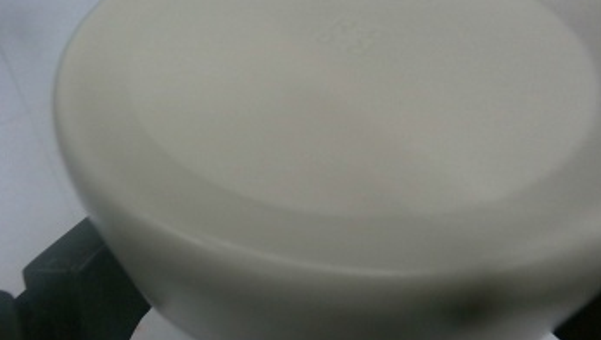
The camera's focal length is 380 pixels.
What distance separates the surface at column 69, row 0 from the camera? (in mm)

About 285 mm.

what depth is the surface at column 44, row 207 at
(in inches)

About 6.8 in.

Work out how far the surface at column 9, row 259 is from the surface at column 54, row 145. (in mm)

About 64 mm.

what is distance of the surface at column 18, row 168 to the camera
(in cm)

About 18.7 cm.

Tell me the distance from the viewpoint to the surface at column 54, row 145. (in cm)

About 19.5 cm.

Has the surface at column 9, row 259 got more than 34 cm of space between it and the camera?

Nope.

